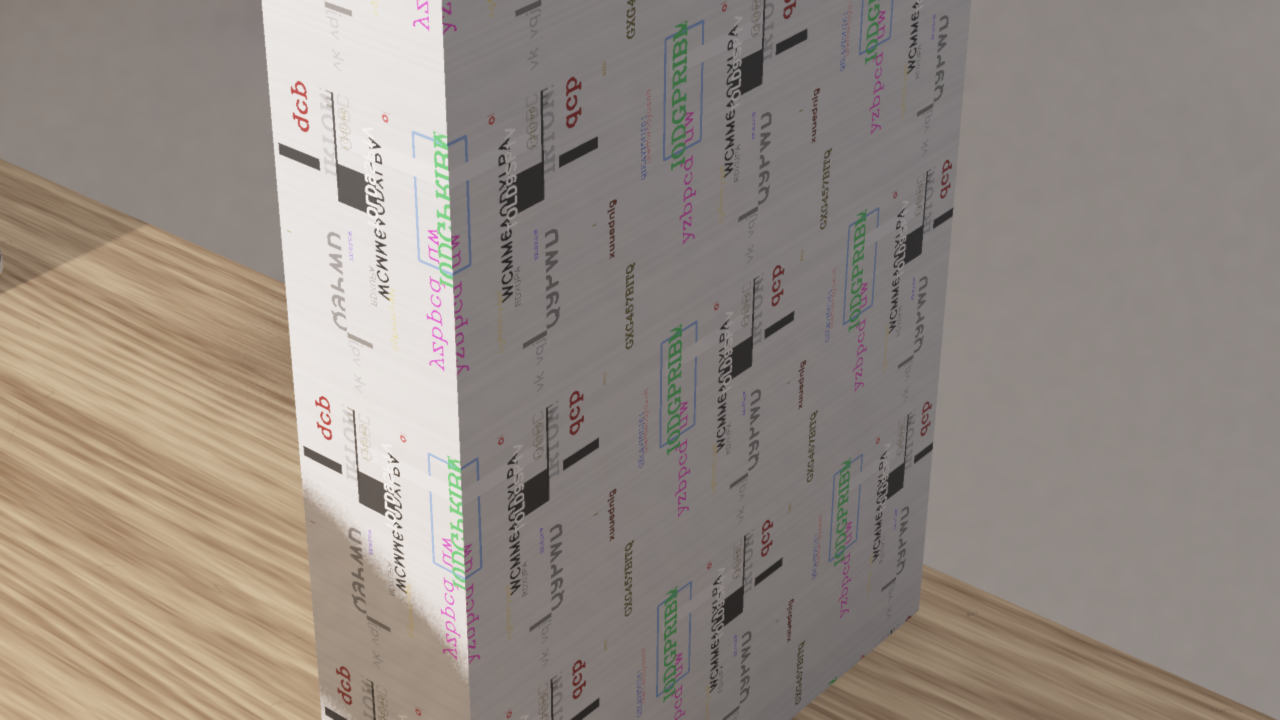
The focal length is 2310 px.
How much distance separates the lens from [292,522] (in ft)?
2.555

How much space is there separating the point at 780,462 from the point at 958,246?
1742 mm

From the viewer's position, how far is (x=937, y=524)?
1.926m

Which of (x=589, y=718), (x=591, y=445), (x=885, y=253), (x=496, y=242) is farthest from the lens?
(x=885, y=253)

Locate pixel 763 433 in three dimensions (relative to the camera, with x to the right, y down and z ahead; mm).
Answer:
(33, 20, 621)

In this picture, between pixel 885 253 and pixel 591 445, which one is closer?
pixel 591 445

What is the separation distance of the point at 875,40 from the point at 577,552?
0.154 meters

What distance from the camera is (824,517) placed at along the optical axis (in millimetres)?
665

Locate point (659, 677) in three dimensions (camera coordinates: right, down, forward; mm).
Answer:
(5, 85, 621)

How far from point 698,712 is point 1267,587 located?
1307 millimetres

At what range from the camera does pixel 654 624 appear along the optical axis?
23.98 inches

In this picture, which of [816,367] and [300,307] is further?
[816,367]

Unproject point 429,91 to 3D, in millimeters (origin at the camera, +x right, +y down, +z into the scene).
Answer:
(-43, -55, 473)

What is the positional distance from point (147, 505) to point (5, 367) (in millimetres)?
114

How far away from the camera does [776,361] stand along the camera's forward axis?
61.3cm

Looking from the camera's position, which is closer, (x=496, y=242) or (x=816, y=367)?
(x=496, y=242)

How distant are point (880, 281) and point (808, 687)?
5.17 inches

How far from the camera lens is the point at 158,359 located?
869 millimetres

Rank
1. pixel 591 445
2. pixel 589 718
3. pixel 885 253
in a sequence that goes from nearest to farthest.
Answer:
pixel 591 445, pixel 589 718, pixel 885 253

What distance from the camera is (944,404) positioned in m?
2.087

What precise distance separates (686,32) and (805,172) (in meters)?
0.075

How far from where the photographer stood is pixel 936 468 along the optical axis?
1998mm

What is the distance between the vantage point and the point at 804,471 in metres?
0.646
